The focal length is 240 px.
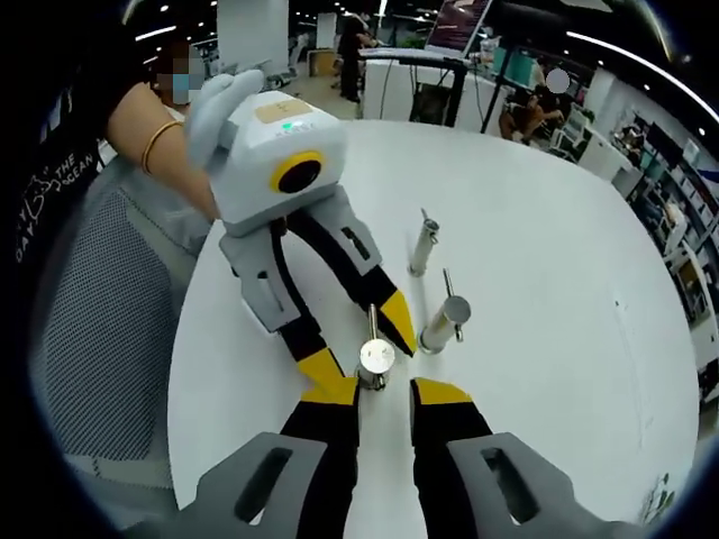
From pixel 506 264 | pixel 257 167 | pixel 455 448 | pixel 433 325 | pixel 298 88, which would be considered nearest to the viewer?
pixel 455 448

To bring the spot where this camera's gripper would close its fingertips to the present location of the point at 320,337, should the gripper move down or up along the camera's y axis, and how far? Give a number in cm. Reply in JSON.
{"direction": "up", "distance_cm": 2.6}

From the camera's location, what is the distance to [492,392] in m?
0.169

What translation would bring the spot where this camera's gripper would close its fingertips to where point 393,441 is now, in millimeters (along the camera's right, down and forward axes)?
(11, 64, 22)

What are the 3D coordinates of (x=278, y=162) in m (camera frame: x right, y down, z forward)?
(-0.039, -0.045, 0.082)

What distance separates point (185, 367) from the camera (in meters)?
0.159

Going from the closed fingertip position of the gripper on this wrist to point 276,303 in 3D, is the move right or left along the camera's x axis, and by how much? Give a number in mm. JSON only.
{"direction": "left", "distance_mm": 58}

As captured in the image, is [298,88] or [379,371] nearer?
[379,371]

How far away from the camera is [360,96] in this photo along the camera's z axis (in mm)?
2539

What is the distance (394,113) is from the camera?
5.282 feet

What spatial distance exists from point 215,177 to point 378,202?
0.219 metres

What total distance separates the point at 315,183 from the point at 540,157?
64.3cm

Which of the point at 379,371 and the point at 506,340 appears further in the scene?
the point at 506,340

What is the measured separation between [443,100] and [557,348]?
217.5cm

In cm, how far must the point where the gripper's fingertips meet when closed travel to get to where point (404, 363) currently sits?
6.2

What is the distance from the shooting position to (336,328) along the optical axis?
0.197 meters

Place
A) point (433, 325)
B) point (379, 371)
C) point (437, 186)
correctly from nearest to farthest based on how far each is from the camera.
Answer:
point (379, 371) → point (433, 325) → point (437, 186)

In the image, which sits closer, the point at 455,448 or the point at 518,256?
the point at 455,448

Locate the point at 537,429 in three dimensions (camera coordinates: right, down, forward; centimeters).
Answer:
(15.0, 14.3, 14.5)

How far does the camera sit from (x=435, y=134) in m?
0.434

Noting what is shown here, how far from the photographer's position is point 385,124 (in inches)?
17.57

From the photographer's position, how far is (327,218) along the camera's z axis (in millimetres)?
149

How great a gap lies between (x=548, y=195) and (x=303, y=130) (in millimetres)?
466

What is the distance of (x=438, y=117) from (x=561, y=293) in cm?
213.6

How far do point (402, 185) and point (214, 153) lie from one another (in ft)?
0.860

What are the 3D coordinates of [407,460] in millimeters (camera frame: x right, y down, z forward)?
(25, 141, 138)

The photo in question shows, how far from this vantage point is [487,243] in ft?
0.864
